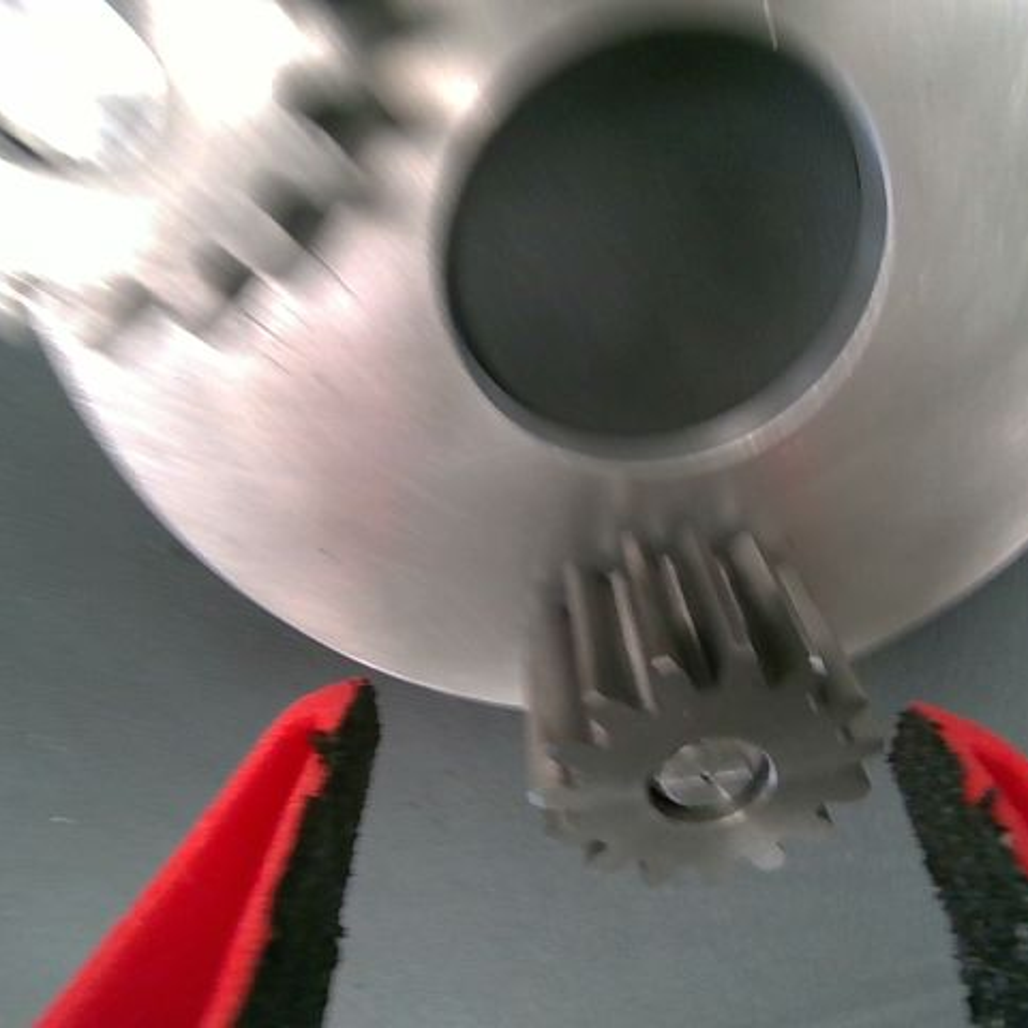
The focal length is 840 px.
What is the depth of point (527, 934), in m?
0.170
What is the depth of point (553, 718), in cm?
9.5
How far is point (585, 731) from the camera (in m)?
0.092
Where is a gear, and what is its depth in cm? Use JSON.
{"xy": [701, 718], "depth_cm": 9.1}
